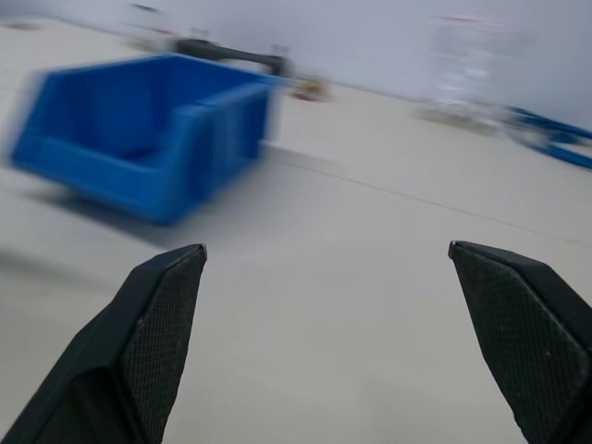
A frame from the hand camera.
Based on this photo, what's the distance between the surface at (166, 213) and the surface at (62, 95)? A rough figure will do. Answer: Looks like 4 in.
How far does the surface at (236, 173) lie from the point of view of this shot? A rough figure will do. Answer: I'd estimate 12 in.
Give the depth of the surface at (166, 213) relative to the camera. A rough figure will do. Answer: Around 9 in.
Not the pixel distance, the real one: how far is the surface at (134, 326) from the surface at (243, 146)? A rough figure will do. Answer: Approximately 10 in.
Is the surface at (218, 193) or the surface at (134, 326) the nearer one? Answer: Looks like the surface at (134, 326).
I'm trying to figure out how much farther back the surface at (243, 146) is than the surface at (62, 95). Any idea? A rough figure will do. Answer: 2 in.
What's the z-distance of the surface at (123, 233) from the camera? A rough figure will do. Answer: It's roughly 9 in from the lens.
